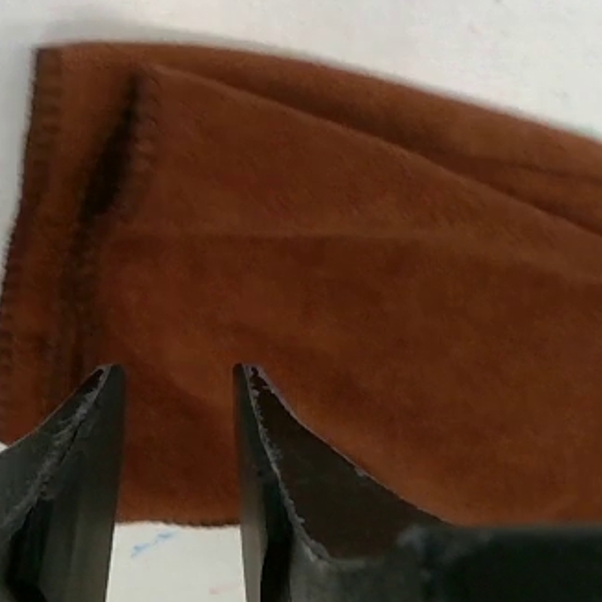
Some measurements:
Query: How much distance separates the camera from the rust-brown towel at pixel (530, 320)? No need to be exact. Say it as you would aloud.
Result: Twenty-four centimetres.
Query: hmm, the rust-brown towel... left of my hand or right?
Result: Right.
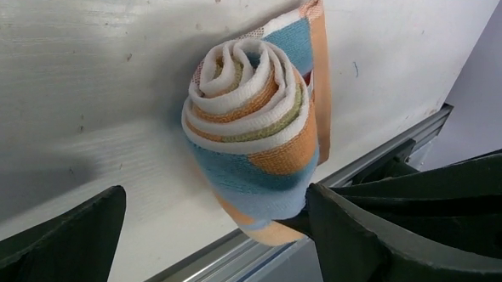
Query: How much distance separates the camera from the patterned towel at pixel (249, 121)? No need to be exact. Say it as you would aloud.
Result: Thirteen centimetres.
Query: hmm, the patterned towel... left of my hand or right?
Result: Right.
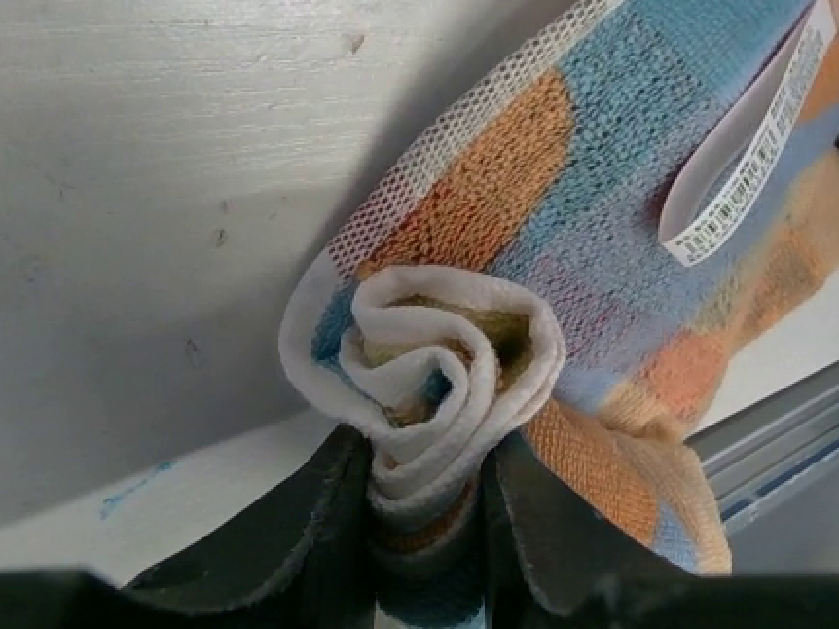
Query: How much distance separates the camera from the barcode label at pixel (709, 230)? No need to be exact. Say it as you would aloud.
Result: Fourteen centimetres.
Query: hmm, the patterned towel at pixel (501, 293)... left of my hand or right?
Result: Right.
